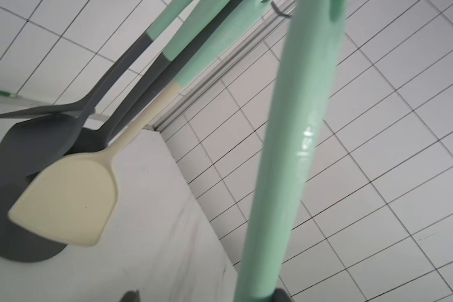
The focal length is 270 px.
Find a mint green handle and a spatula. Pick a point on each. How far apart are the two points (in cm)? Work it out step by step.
Mint green handle: at (317, 26), depth: about 6.1 cm
Spatula: at (65, 205), depth: about 28.7 cm
Difference across the image: about 19.2 cm
Depth difference = 28.7 - 6.1 = 22.6 cm
Distance = sqrt(difference across the image^2 + depth difference^2) = sqrt(19.2^2 + 22.6^2) = 29.7 cm
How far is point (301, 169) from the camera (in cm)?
6.9
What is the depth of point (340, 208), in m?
0.676
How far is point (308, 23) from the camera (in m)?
0.061
